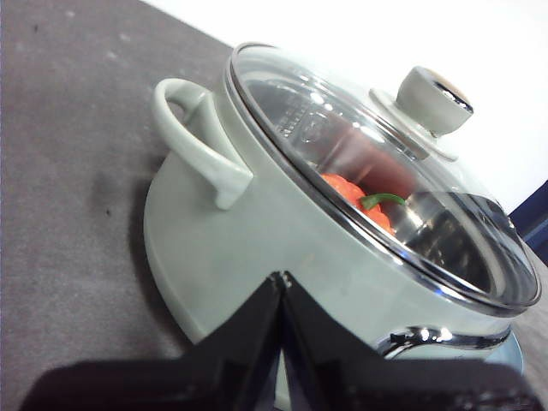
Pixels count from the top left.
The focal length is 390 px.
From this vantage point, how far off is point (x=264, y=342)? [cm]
Approximately 9.2 cm
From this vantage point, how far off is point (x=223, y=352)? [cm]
Approximately 8.1 cm
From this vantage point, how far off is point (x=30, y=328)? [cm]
Approximately 19.6 cm
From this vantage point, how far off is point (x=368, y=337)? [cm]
Approximately 18.0 cm
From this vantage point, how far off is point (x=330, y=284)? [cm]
Approximately 17.2 cm
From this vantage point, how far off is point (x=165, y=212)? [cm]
Approximately 22.6 cm
